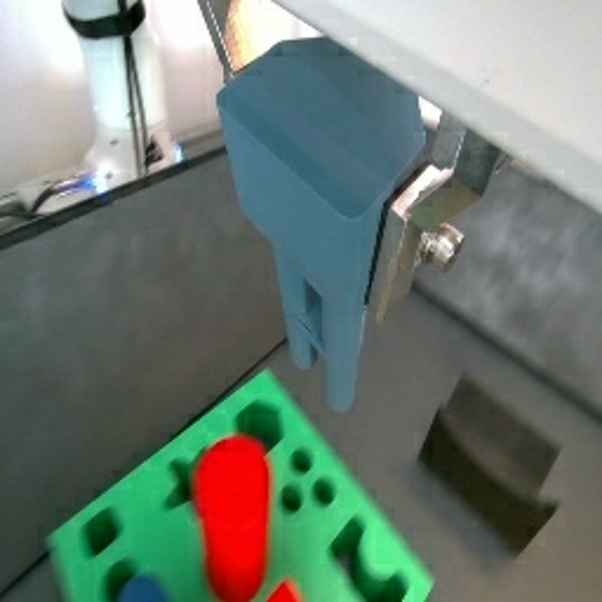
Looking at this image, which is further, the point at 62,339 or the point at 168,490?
the point at 62,339

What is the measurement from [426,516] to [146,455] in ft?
1.009

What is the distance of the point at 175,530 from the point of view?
1.037 ft

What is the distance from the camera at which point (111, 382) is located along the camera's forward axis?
15.12 inches

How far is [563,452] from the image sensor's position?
18.00 inches

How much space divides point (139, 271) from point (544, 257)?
0.566 m

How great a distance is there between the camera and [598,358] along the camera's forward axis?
19.69 inches

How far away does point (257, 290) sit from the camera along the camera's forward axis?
0.502 metres

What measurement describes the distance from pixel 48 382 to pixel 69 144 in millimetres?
554

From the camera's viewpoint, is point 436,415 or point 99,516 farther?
point 436,415

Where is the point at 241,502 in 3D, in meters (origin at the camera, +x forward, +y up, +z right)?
(0.231, -0.094, -0.033)

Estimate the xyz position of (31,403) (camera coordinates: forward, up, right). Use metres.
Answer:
(0.341, -0.070, -0.245)

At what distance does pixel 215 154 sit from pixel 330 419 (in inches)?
11.88

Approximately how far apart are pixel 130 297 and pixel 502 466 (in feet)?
1.479

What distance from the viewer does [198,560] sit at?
30.3cm

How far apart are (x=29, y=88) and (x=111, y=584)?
27.17 inches

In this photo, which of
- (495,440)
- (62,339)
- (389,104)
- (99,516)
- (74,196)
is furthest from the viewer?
(74,196)

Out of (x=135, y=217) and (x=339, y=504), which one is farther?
(x=135, y=217)

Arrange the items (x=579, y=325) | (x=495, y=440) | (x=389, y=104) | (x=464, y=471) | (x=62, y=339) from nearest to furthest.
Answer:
(x=389, y=104), (x=62, y=339), (x=464, y=471), (x=495, y=440), (x=579, y=325)

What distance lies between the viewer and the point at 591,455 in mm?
459

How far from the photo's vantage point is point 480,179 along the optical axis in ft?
0.297

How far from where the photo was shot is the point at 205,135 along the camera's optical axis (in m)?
0.935

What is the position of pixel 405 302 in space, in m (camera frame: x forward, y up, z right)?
(0.605, 0.001, 0.184)
